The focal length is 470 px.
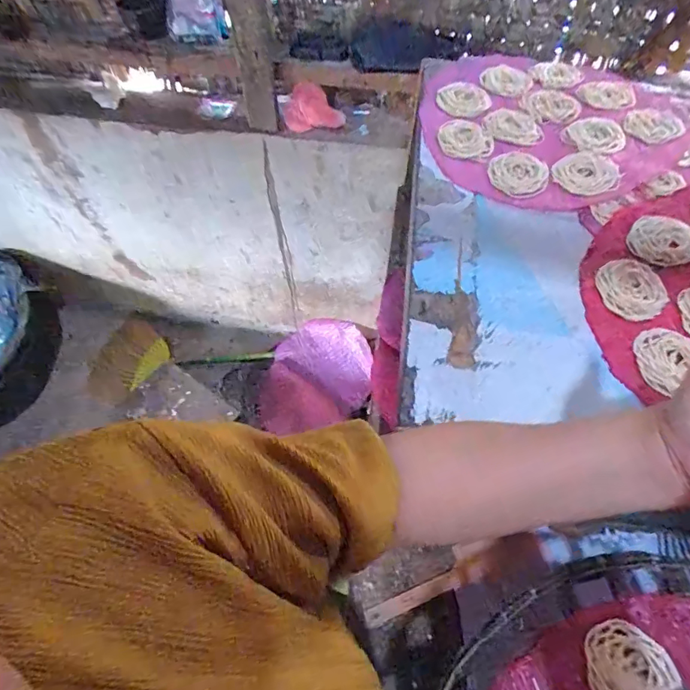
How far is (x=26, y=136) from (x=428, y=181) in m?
0.98

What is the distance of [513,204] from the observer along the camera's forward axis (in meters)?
0.57

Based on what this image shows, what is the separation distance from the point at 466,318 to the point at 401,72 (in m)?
0.64

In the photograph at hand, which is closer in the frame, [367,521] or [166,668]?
[166,668]

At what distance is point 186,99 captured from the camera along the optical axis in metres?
1.05

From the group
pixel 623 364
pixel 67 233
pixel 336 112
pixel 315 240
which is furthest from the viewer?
pixel 67 233

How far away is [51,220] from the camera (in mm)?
1310

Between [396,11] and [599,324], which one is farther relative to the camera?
[396,11]

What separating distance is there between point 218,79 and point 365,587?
39.06 inches

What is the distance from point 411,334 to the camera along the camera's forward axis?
0.47 m

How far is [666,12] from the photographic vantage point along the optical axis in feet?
2.63

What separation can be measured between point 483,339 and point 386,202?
27.46 inches

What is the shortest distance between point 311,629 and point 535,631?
0.21m

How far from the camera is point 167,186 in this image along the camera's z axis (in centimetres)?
112.5

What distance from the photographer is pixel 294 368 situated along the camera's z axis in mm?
1625

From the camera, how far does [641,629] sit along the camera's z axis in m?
0.37

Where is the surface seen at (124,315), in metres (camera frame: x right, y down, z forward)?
(-0.754, -0.100, 1.616)

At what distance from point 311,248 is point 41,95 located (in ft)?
2.38

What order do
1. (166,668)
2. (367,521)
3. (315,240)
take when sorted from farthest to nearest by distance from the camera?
(315,240) > (367,521) > (166,668)

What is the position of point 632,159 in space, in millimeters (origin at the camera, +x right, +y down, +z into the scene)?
(368, -238, 598)

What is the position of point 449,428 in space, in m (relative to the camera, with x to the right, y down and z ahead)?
(0.076, 0.061, 0.342)

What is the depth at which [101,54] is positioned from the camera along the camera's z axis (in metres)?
1.01

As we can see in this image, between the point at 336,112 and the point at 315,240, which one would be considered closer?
the point at 336,112
